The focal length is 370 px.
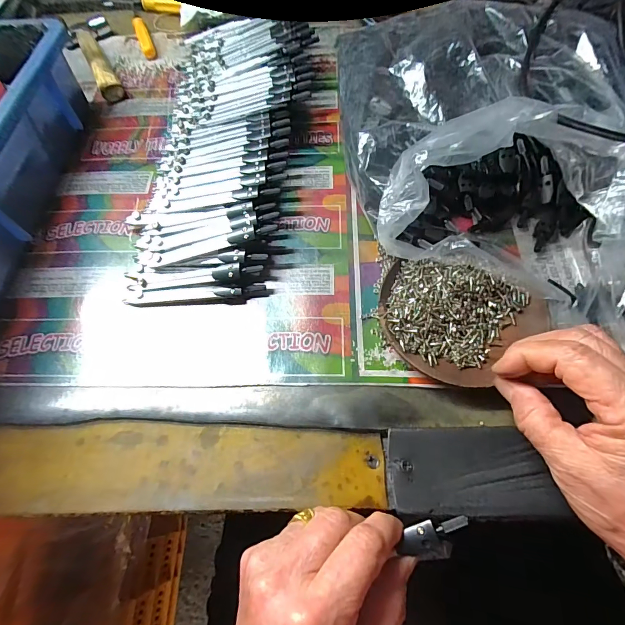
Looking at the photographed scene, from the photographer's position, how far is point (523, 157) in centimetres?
31.7

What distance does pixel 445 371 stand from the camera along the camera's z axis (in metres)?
0.25

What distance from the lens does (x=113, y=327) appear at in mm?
290

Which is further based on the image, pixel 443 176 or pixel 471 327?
pixel 443 176

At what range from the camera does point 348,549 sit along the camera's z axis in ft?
0.56

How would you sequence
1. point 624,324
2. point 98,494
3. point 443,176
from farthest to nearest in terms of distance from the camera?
point 443,176 → point 624,324 → point 98,494

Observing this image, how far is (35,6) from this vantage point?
479 mm

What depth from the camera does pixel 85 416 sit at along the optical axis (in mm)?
255

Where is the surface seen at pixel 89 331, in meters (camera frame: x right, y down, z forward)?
(-0.176, 0.015, 0.289)

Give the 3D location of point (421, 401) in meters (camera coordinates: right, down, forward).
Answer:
(0.075, 0.061, 0.251)

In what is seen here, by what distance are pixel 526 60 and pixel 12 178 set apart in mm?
447

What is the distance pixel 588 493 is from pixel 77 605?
597mm

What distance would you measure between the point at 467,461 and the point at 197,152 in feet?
1.12

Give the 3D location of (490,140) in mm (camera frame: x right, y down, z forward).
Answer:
(128, -123, 262)

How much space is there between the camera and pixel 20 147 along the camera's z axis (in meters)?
0.31

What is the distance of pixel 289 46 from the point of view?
0.37 metres

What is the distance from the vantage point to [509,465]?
226 millimetres

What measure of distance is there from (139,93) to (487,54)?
1.200ft

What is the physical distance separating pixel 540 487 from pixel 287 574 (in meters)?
0.16

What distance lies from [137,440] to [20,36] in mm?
400

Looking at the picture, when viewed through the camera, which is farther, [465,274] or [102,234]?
[102,234]

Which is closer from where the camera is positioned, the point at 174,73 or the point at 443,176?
the point at 443,176

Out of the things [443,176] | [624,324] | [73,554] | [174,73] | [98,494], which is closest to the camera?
[98,494]
